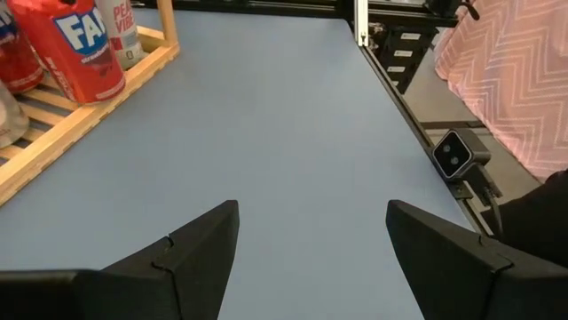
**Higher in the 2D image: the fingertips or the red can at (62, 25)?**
the red can at (62, 25)

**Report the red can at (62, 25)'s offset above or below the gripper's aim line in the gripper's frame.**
up: 8 cm

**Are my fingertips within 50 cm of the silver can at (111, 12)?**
yep

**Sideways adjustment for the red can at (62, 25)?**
left: 21 cm

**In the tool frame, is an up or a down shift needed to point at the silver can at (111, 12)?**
up

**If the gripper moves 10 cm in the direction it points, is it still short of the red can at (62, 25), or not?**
yep

